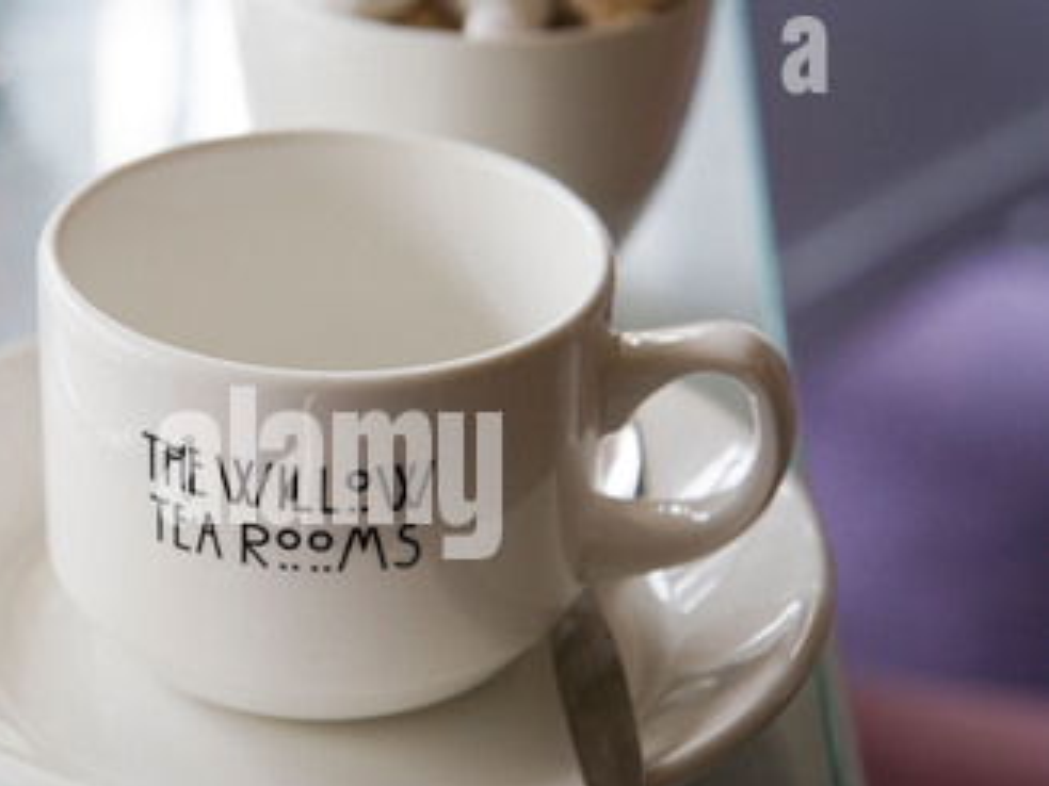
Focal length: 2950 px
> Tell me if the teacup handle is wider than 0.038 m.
no
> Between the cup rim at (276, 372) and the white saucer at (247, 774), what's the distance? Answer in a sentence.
Measured point to point, the cup rim at (276, 372) and the white saucer at (247, 774) are 0.060 m apart.
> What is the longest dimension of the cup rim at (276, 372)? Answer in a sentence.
At full length, the cup rim at (276, 372) measures close to 0.076 m.
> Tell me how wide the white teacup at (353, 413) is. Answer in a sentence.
To grasp the white teacup at (353, 413), the gripper must open about 0.078 m.
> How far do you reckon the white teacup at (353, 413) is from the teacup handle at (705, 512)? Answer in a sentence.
The white teacup at (353, 413) and the teacup handle at (705, 512) are 0.067 m apart.
